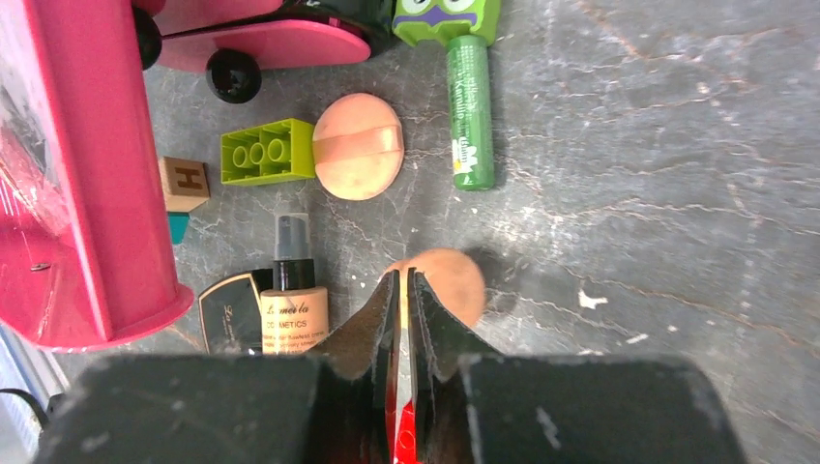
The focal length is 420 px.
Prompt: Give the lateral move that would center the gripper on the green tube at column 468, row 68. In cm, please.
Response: 3 cm to the right

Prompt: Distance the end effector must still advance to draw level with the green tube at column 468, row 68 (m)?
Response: about 0.09 m

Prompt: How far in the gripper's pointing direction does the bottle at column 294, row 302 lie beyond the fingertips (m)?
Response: about 0.03 m

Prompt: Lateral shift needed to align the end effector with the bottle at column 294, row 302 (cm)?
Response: 6 cm to the left

